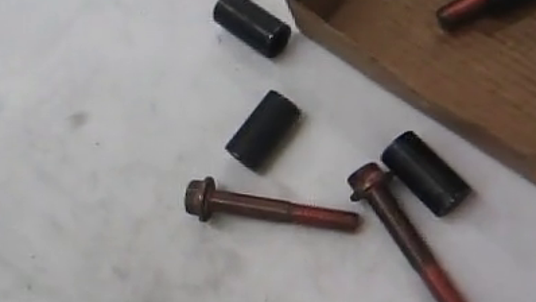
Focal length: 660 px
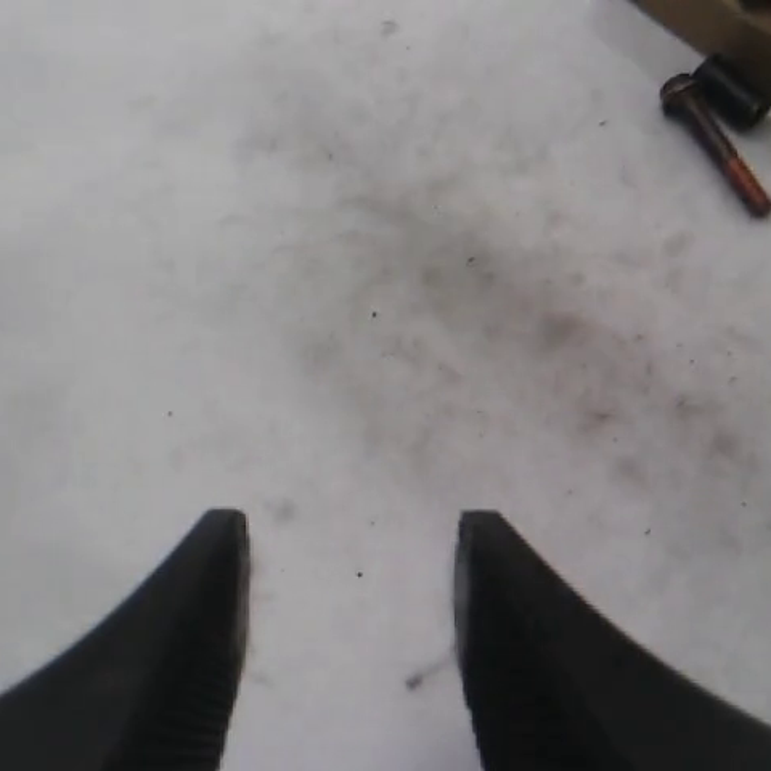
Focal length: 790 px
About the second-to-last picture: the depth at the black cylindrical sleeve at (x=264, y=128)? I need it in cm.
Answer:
28.1
